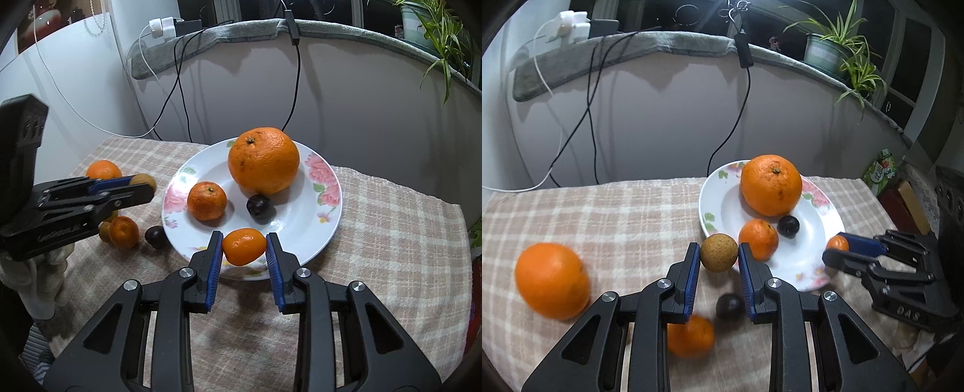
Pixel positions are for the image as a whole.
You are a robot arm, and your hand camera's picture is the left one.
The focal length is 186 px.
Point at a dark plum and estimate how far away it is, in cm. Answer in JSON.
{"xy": [259, 205], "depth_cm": 16.9}
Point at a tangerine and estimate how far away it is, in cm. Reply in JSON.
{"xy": [123, 231], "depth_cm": 16.4}
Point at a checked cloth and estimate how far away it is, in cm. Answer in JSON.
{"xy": [391, 240], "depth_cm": 14.3}
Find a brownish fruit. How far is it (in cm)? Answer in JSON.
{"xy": [105, 231], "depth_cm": 17.3}
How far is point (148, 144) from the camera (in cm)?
32.4
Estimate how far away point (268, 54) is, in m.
0.268
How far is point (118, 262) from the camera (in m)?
0.167
